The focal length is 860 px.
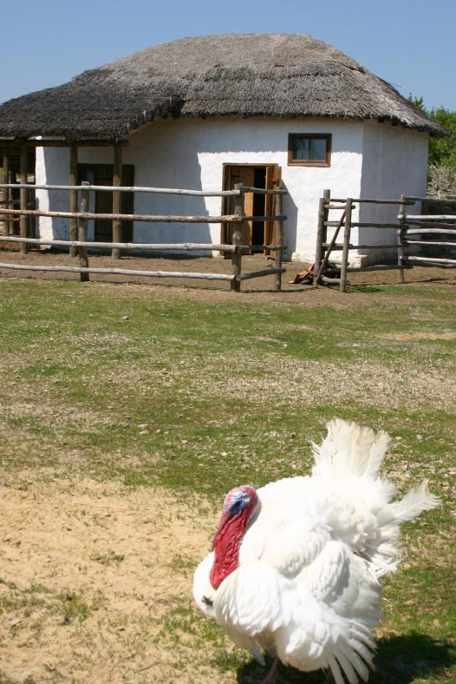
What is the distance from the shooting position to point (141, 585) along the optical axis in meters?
4.27

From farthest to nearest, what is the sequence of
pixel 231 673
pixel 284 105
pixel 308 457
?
1. pixel 284 105
2. pixel 308 457
3. pixel 231 673

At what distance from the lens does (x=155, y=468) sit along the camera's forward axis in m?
5.79

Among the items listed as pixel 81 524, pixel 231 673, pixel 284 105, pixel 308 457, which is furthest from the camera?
pixel 284 105

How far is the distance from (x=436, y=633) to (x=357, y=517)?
31.7 inches

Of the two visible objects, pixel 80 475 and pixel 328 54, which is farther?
pixel 328 54

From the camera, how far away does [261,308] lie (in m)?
12.9

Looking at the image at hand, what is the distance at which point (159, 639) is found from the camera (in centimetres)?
381

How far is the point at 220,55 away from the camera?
74.5ft

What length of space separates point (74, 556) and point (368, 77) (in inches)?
773

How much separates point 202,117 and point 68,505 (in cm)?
1717

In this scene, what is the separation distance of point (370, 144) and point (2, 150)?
10.2 metres

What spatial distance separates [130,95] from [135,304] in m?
10.6

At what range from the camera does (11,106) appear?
21982 mm

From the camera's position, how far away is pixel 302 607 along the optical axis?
126 inches

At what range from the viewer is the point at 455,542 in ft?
15.8

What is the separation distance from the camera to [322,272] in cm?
1602

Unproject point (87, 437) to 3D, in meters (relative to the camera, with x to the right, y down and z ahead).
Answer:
(-1.04, 0.71, 6.38)

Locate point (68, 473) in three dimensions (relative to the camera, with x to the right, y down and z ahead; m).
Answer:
(-1.05, 0.86, 5.62)

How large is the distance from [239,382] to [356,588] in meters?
4.82

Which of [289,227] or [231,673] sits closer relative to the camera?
[231,673]

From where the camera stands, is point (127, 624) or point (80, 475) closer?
point (127, 624)

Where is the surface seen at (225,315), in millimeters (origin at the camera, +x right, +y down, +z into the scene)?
(-30, -372, 12034)
